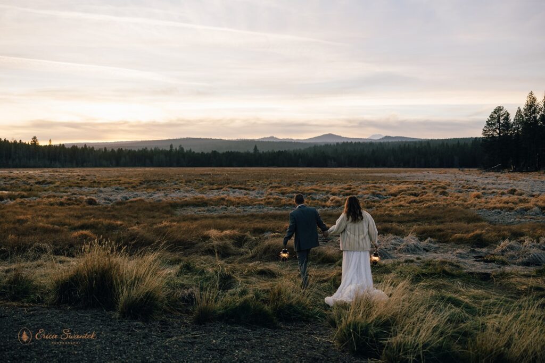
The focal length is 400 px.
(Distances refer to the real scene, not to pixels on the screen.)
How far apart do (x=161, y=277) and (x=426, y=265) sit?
6.93 m

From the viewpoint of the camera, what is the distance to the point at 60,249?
11938 mm

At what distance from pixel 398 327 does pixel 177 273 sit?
5.30 m

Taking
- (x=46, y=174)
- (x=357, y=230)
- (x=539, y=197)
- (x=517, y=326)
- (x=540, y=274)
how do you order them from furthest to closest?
(x=46, y=174) → (x=539, y=197) → (x=540, y=274) → (x=357, y=230) → (x=517, y=326)

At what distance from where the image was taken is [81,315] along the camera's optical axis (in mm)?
5785

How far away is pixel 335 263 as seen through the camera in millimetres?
11125

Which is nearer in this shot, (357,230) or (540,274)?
(357,230)

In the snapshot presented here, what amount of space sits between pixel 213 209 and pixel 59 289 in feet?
58.0

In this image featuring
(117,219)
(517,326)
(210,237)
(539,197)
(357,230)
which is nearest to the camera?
(517,326)

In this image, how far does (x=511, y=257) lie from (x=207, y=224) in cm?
1092

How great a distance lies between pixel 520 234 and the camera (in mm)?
14398

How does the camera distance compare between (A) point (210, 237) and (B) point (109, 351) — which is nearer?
(B) point (109, 351)

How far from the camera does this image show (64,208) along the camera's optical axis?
21.7 metres

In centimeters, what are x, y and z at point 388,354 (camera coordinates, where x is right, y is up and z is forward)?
(144, -217, 503)

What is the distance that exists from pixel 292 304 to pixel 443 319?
91.3 inches

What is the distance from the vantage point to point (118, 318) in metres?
5.84

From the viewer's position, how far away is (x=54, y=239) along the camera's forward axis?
1253 centimetres

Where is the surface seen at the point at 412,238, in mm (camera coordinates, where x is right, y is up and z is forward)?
(4852, -1996, 14000)

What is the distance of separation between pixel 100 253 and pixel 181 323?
2166 mm

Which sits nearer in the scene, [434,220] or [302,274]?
[302,274]

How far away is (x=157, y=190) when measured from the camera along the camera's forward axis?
121 feet

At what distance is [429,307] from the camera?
6.88m

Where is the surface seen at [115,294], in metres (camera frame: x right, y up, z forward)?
(-2.46, -1.77, 6.32)
